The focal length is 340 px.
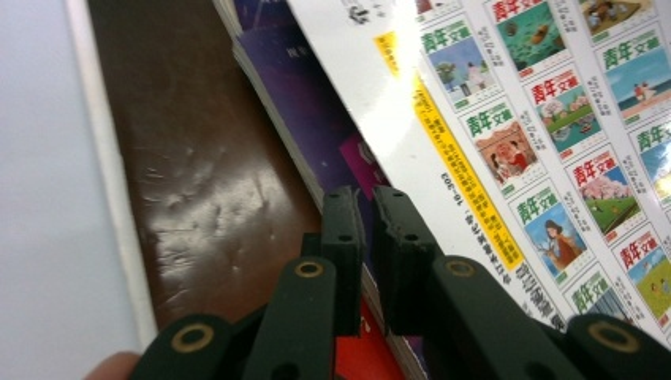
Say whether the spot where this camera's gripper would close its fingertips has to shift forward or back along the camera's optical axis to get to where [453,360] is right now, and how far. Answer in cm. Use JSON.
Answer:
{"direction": "back", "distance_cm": 5.8}

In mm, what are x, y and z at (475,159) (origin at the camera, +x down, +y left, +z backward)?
(-11, -49, -120)

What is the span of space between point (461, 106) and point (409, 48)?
2.8 centimetres

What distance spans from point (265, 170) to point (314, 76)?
0.04 meters

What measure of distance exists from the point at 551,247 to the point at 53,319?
16.8cm

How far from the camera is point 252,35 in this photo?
13.5 centimetres

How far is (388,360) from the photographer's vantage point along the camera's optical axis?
0.422 feet

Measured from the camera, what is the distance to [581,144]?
0.14 m

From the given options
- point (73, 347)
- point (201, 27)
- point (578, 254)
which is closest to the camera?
point (73, 347)

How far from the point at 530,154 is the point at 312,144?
3.22 inches

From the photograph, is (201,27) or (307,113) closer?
(307,113)

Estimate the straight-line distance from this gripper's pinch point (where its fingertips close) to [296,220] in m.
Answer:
0.03

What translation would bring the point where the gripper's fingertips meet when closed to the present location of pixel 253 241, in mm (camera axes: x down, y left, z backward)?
(12, 40, -15)

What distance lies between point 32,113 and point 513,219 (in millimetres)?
176

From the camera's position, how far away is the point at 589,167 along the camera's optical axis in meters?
0.14

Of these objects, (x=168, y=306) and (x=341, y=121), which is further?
(x=341, y=121)

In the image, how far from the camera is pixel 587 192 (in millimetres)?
134

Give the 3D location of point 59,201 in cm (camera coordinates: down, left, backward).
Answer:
(0.4, 9.5, -11.7)

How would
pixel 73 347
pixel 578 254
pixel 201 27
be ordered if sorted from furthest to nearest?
pixel 201 27
pixel 578 254
pixel 73 347

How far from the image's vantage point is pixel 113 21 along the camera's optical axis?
0.14 meters

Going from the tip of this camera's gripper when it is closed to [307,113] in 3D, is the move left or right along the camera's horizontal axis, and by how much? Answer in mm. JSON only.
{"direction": "left", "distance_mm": 20}

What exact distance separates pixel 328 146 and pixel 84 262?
9.2 centimetres

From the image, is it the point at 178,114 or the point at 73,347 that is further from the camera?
the point at 178,114

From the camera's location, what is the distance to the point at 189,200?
0.13m

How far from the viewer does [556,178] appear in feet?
0.42

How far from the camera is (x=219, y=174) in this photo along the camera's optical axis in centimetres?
13.3

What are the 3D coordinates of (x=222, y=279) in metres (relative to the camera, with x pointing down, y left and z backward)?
(0.031, 0.040, -0.121)
